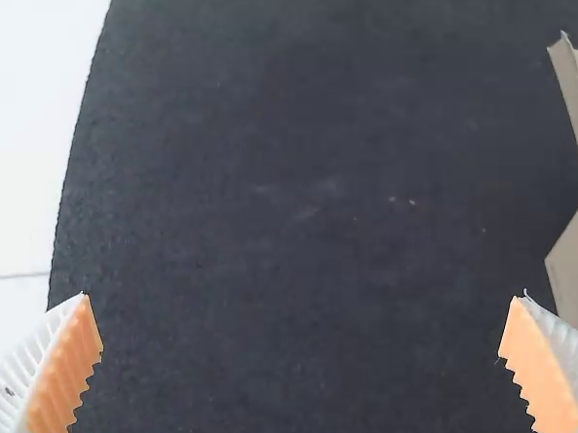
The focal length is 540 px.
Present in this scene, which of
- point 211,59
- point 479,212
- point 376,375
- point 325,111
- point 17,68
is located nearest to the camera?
point 376,375

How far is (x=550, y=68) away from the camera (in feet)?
1.657

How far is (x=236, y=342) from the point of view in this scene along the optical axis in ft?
1.221

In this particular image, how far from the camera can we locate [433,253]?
400 millimetres

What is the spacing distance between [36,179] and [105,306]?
170 mm

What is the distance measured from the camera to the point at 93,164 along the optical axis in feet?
1.527

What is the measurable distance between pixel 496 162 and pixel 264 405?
28.3 centimetres

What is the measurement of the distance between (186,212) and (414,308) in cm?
19.5

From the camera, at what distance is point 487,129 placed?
18.15 inches

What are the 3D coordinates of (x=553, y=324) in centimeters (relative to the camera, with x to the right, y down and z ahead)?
(6.0, 2.5, 10.8)

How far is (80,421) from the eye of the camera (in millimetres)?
343

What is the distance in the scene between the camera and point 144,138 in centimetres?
47.7

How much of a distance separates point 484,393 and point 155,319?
0.246 meters

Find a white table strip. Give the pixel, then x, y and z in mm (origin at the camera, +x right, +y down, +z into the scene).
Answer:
(17, 154), at (-288, -66, 495)

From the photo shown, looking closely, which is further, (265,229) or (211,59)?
(211,59)

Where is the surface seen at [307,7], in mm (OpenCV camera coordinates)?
(20, -237, 568)

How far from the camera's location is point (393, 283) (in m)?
0.389

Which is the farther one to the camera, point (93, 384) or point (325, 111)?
point (325, 111)
